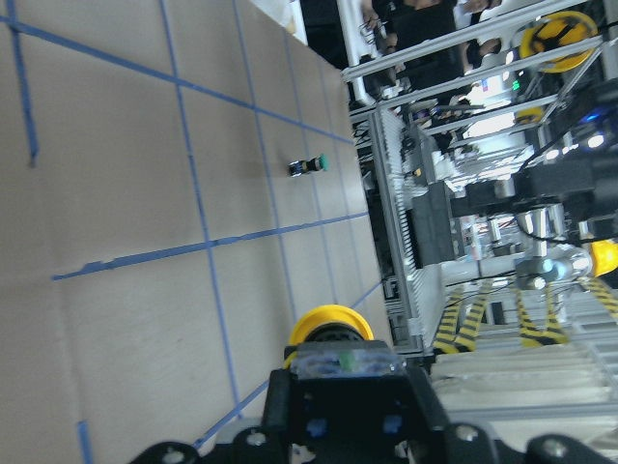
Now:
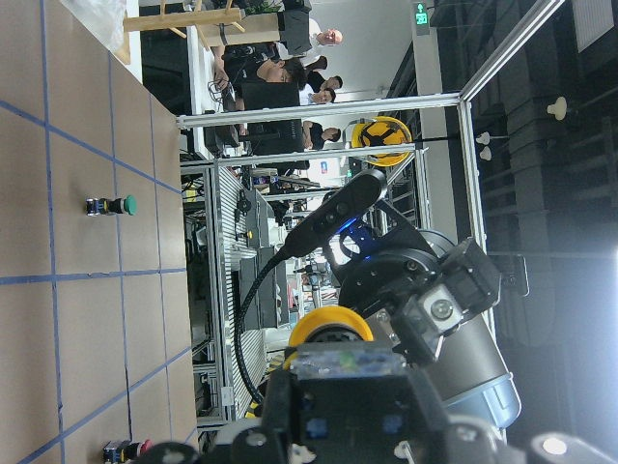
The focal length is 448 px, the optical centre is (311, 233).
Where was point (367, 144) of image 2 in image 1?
[540, 50]
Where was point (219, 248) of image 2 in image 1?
[391, 190]
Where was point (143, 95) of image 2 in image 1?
[313, 59]
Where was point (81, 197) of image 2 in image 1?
[285, 162]
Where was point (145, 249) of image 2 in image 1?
[334, 199]
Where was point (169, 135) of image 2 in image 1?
[338, 91]
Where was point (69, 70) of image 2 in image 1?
[260, 55]
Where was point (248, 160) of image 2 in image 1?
[408, 98]
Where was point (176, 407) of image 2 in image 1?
[376, 333]
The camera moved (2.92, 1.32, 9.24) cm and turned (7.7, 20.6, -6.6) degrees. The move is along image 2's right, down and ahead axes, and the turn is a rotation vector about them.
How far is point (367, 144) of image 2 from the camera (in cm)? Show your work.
In image 1: (540, 50)
Lens distortion: small
Corrected for the turn = (540, 50) rotated by (-7.7, -20.6, 6.6) degrees = (370, 147)
Shift in x = 370 - 367 = 3 px, too small to triangulate
Estimated depth ≈ 237.2 cm
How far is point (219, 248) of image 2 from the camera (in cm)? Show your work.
In image 1: (391, 190)
Lens distortion: small
Corrected for the turn = (391, 190) rotated by (-7.7, -20.6, 6.6) degrees = (229, 251)
Shift in x = 229 - 219 = 10 px
Pixels from centre = 229 - 311 = -82 px
Depth = (focal length × move right - pixels from centre × move ahead) / shift = (448 × 2.92 - (-82) × 9.24) / 10 = (1308.16 - (-757.68)) / 10 = 2065.84 / 10 = 206.6 cm
